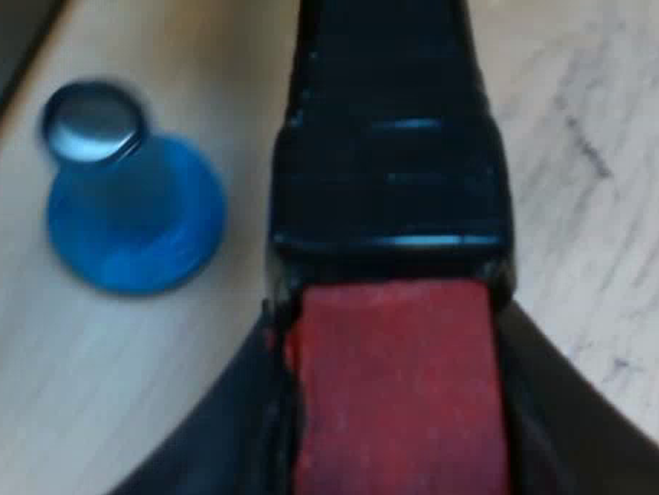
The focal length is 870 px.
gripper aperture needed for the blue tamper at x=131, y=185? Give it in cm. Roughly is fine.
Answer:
5 cm.
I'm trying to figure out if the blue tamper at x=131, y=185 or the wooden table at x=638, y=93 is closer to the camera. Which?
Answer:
The blue tamper.
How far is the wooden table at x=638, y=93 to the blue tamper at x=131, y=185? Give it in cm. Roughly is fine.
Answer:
17 cm.
